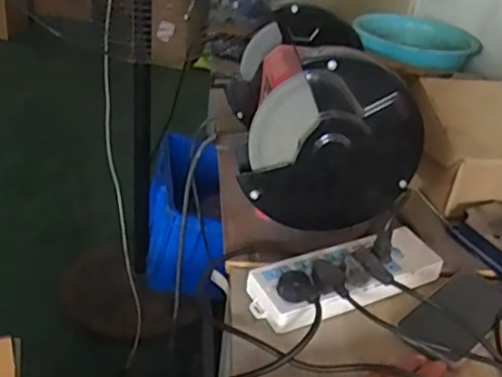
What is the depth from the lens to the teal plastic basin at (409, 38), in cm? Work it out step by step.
Edges: (352, 26), (481, 49)
Real span parallel to the image plane ≈ 32.9 cm
Span in pixels = √((481 − 352)² + (49 − 26)²) = 131 px
Focal length ≈ 600 px
Depth = focal length × real span ÷ span in pixels = 600 × 32.9 ÷ 131 = 150.7 cm
